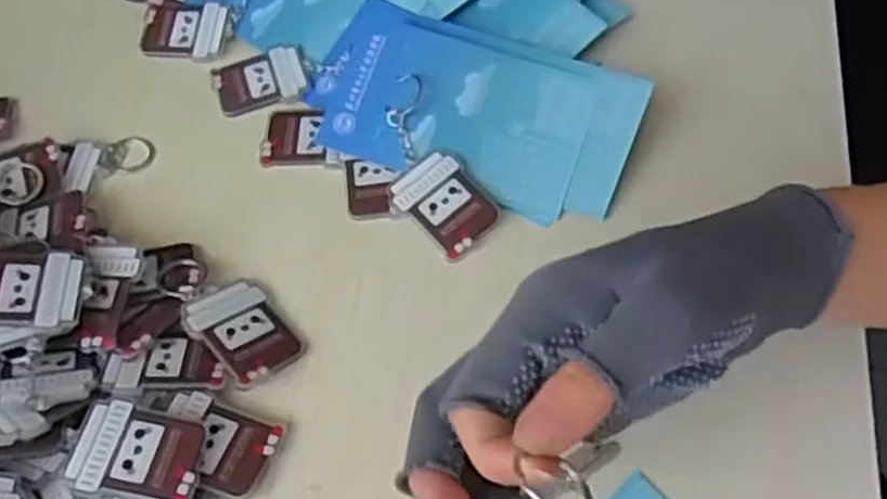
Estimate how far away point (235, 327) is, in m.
0.39
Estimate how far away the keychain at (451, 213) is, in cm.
42.8
